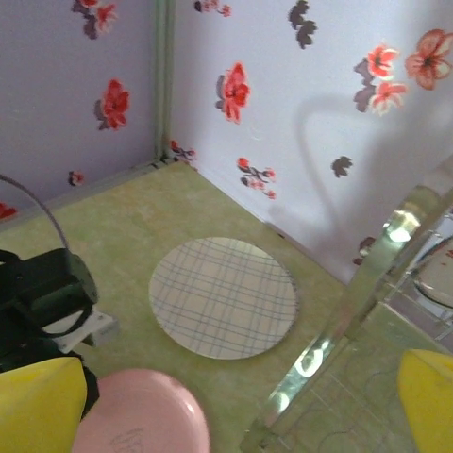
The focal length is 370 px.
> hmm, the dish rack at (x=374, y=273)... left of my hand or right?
right
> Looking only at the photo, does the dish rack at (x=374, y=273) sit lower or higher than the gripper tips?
higher
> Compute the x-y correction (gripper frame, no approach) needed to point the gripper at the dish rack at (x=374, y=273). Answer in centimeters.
right: 10.6, down: 7.9
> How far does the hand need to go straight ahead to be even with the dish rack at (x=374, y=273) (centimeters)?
17.3
